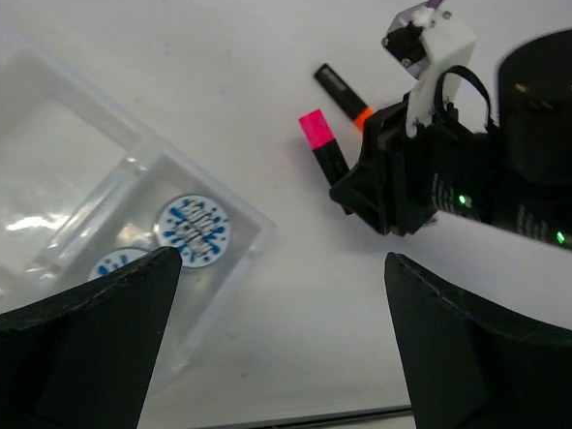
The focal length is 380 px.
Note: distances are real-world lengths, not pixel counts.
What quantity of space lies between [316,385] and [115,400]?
1.100 ft

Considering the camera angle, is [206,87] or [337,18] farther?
[337,18]

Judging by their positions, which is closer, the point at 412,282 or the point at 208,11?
the point at 412,282

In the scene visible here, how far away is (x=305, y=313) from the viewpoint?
40.7 cm

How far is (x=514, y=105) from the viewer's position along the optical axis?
172mm

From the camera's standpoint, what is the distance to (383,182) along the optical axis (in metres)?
0.281

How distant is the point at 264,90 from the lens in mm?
425

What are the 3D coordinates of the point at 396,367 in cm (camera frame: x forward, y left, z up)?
(43.5, -12.8, -17.8)

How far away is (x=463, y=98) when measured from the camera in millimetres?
531

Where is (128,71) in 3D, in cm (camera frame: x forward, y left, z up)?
(37.6, 15.5, 14.1)

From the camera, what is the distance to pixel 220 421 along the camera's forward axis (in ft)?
1.190

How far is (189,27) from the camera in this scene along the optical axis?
0.404 metres

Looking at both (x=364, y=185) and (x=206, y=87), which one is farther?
(x=206, y=87)

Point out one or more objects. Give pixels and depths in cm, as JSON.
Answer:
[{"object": "rolls", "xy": [191, 222], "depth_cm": 30.8}]

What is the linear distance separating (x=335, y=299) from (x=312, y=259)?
53mm

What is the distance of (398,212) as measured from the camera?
28.3 cm

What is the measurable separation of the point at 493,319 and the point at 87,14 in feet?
1.421

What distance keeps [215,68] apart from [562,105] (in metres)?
0.335
